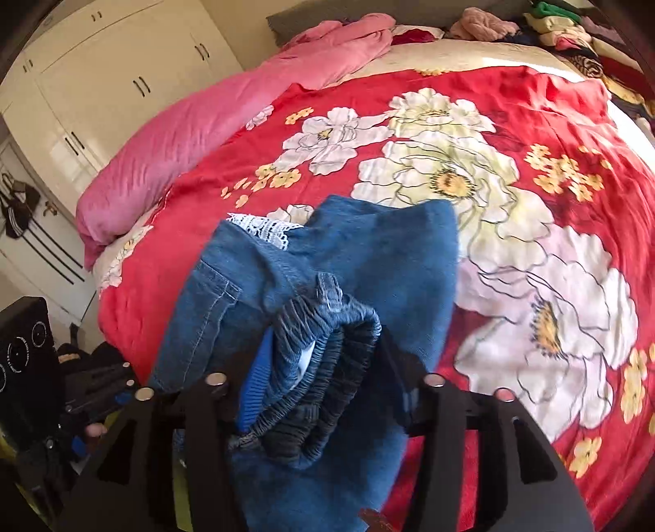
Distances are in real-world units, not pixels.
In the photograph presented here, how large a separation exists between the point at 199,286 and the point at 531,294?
209 millimetres

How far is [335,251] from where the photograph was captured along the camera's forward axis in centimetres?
15.1

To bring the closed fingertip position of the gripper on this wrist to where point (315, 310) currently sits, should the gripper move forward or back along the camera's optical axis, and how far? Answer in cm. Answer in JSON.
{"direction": "back", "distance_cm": 2.6}

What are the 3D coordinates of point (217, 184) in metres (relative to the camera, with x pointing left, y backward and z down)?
(0.177, -0.370, -0.139)

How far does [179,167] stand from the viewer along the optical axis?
1.676 ft

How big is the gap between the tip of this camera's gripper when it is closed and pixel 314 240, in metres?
0.063

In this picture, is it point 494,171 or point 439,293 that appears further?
point 494,171

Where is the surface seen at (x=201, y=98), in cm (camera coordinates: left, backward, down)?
(32.5, -48.6, -45.0)

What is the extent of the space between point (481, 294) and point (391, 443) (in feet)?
0.296

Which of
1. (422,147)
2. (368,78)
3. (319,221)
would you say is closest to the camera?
(319,221)

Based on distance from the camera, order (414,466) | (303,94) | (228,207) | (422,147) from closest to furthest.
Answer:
(414,466) < (422,147) < (228,207) < (303,94)

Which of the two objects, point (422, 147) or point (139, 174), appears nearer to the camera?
point (422, 147)

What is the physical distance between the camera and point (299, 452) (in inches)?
3.92

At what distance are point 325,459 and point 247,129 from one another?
661 mm

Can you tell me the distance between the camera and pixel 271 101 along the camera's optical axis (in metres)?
0.541

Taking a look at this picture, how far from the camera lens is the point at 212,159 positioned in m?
0.427

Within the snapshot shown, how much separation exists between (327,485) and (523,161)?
0.298 metres

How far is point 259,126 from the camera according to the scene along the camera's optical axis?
0.529 metres

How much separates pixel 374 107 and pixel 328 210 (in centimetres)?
24.1

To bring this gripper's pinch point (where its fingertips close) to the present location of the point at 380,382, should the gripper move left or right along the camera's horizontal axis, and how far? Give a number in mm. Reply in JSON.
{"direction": "right", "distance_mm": 24}

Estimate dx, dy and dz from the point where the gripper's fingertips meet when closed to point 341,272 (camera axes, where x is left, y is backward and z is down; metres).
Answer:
(-0.008, -0.014, -0.035)

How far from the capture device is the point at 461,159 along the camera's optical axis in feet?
0.640

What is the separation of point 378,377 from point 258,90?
0.696 m

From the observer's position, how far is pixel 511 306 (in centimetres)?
10.7

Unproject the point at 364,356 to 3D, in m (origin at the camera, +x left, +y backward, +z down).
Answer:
(-0.018, -0.108, 0.039)

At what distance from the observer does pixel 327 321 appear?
10.2cm
